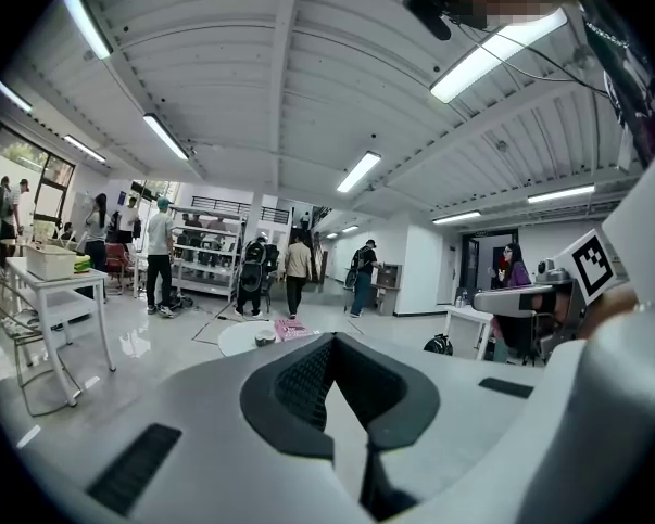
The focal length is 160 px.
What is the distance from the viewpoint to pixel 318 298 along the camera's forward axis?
169.37 inches

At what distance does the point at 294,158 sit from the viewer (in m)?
2.43

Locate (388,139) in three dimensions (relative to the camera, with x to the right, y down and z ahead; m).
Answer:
(0.840, -1.709, 1.849)

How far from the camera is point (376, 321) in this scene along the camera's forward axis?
3368 millimetres

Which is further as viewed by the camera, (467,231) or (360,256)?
(467,231)

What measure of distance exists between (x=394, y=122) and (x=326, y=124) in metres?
0.88

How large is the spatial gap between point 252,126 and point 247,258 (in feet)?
6.70

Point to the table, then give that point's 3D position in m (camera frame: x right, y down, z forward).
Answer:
(240, 335), at (-0.467, 0.400, 0.788)

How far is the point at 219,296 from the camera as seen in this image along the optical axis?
10.774 ft

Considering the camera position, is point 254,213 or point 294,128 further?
point 254,213

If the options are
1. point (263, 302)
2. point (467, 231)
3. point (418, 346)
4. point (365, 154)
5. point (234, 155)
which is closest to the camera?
point (365, 154)

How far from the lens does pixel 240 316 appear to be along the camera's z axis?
2566 millimetres

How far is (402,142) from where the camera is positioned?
6.039 ft

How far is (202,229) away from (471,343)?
228.09 inches

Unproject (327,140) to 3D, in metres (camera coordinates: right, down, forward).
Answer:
(-0.010, -1.821, 2.089)

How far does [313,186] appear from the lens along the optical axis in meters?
3.73

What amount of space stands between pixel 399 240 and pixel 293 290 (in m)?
3.01

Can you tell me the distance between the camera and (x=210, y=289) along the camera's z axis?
317.1cm
